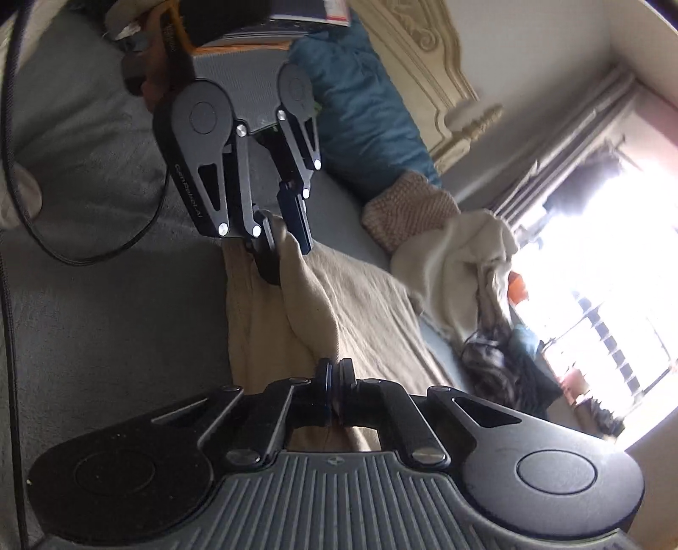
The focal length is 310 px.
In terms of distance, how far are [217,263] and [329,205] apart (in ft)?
1.212

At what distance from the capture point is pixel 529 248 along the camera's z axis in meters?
2.346

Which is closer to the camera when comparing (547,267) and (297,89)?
(297,89)

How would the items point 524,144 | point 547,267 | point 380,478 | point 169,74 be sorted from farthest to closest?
point 547,267, point 524,144, point 169,74, point 380,478

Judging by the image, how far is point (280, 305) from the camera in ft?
0.678

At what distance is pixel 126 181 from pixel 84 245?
0.091 metres

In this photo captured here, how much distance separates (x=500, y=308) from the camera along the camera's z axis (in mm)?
700

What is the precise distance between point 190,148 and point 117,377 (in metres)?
0.120

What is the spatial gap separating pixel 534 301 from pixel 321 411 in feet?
8.714

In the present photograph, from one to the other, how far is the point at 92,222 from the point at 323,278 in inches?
7.70

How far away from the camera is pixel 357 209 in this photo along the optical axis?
0.728 metres

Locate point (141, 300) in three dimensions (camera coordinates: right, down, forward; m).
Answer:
(-0.124, 0.005, 0.174)

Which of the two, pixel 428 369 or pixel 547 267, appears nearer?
pixel 428 369

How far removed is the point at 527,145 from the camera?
5.277ft

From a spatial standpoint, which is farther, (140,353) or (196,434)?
(140,353)

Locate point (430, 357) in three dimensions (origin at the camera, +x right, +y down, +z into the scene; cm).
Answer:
(10.2, 7.2, 33.1)

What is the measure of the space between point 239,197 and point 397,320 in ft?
0.697

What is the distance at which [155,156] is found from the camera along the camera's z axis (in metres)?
0.269

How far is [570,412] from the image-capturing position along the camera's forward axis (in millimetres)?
1254

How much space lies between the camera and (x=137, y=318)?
0.535 feet

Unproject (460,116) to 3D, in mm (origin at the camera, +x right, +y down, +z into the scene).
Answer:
(655, -927, 1394)

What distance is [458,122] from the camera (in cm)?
142.6

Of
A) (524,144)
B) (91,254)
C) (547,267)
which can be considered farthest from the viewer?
(547,267)
